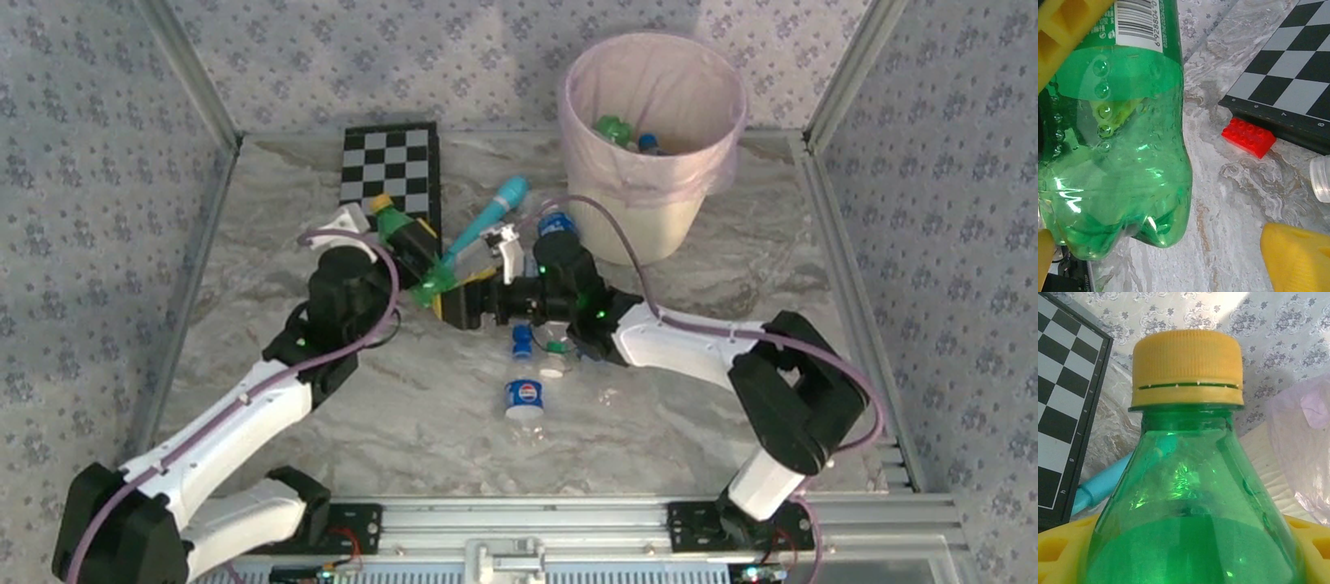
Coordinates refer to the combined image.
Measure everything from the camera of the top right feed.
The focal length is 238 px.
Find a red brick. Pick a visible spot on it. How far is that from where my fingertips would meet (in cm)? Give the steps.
Where the fingertips would meet: at (1156, 236), depth ≈ 9.3 cm
Red brick: at (1248, 137), depth ≈ 29.6 cm
Forward = object depth − fingertip depth = 29.6 − 9.3 = 20.3 cm
Right of the fingertips ≈ 11.8 cm
Down from the fingertips ≈ -4.6 cm
Distance = √(forward² + right² + down²) = √(20.3² + 11.8² + (-4.6)²) = 23.9 cm
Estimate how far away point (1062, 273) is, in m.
0.410
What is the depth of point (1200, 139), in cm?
38.7
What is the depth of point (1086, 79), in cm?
7.8
